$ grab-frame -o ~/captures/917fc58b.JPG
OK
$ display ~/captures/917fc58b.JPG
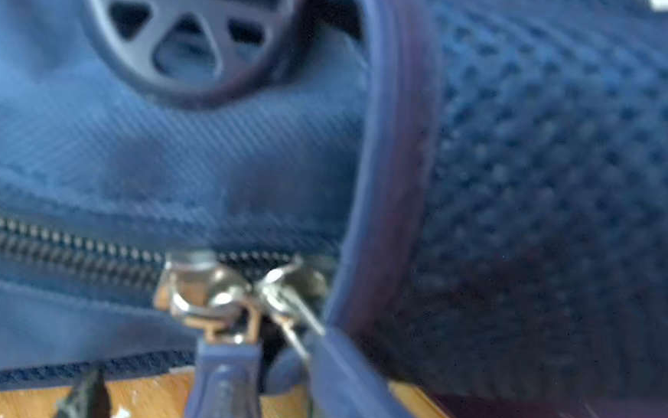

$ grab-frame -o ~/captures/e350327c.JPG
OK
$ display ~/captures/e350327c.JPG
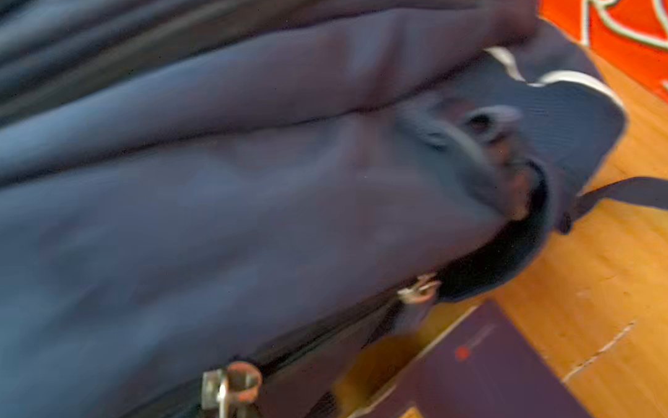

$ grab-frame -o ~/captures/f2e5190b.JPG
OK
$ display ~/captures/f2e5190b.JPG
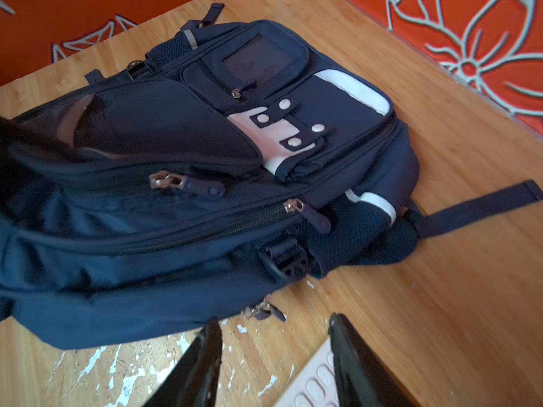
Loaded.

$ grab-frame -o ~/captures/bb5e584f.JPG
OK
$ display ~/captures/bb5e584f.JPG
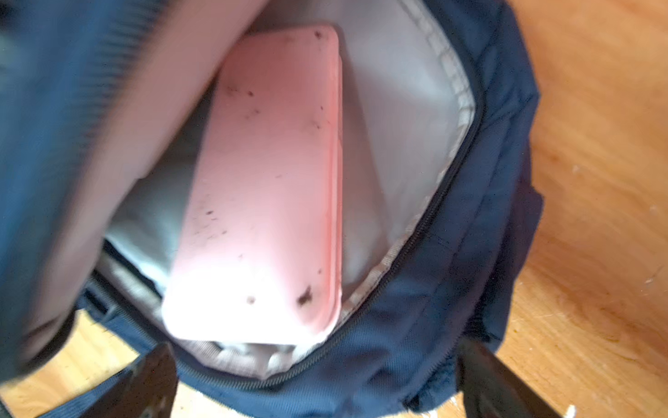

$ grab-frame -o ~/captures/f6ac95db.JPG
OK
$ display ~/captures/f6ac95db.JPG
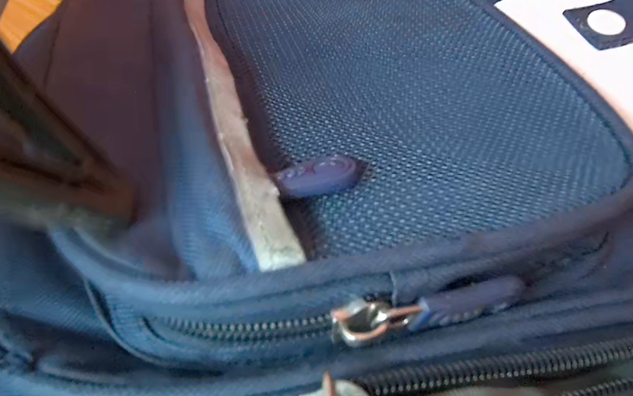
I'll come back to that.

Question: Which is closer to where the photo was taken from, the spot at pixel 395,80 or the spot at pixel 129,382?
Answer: spot at pixel 129,382

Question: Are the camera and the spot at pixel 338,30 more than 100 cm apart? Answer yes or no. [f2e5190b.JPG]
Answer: no

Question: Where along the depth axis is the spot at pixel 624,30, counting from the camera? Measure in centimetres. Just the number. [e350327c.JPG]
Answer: 49.2

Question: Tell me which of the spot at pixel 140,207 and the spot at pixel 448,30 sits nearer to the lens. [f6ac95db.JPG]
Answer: spot at pixel 140,207

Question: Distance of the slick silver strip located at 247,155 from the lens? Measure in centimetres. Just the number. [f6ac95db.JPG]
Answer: 13.6

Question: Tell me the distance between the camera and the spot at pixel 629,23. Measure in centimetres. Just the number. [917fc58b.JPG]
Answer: 9.4

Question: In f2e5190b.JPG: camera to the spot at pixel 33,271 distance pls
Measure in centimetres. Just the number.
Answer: 13.8

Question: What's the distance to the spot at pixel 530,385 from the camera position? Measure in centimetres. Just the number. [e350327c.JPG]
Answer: 25.8

